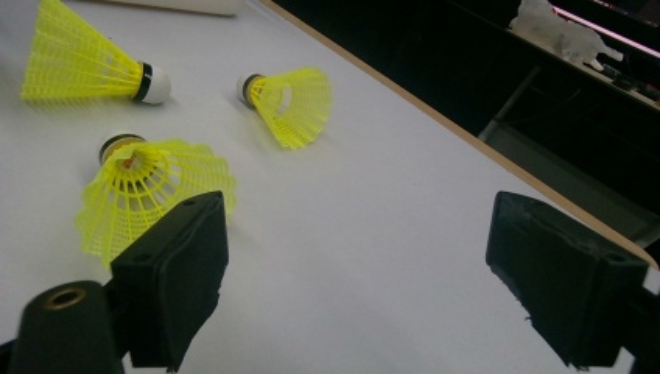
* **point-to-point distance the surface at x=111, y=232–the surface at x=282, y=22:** 0.46 m
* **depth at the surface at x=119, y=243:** 0.15 m
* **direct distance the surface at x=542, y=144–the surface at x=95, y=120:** 1.77 m
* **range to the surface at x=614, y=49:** 1.24 m
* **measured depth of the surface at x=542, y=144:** 1.56 m
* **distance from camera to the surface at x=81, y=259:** 0.15 m
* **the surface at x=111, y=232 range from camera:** 0.15 m
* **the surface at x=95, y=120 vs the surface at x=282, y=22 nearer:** the surface at x=95, y=120
